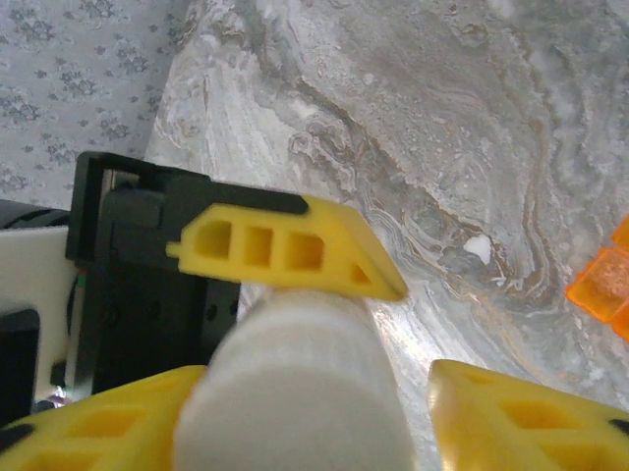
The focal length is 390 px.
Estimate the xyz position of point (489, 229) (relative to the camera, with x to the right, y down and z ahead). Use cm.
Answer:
(12.7, -0.5, 27.8)

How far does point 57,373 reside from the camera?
0.12 meters

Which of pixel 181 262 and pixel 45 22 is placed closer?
pixel 181 262

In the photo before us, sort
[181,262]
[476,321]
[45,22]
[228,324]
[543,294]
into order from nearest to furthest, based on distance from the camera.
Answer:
[181,262]
[228,324]
[543,294]
[476,321]
[45,22]

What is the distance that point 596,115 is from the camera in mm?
237

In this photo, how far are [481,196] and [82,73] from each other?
1.926 ft

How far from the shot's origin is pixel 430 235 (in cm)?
30.8

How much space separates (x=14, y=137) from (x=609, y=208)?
2.325 feet

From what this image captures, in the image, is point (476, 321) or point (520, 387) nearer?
point (520, 387)

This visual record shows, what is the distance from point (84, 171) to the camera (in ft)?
0.38

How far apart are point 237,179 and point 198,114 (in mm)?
132

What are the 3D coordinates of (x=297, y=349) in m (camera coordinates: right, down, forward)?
(-0.003, 0.018, 0.062)

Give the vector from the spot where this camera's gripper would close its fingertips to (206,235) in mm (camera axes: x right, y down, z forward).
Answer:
(-31, -36, 13)

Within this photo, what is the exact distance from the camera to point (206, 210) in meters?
0.10

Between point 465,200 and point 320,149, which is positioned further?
point 320,149

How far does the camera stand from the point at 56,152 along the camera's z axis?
59.9 centimetres

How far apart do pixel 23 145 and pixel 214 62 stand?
323 millimetres

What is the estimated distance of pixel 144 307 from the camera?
0.12m

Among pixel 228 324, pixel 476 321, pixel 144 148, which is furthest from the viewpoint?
pixel 144 148

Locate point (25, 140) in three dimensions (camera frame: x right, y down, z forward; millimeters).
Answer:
(-431, -141, 563)

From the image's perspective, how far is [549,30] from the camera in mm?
254

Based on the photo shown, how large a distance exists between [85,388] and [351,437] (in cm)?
9.6

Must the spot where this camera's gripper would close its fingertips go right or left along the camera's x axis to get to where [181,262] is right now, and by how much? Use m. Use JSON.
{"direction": "left", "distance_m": 0.038}

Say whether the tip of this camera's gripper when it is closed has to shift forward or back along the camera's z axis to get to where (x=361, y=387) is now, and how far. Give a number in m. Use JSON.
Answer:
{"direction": "back", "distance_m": 0.034}

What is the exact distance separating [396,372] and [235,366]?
0.962 feet

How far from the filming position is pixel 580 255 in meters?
0.24

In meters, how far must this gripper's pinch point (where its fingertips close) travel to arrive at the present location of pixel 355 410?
0.04
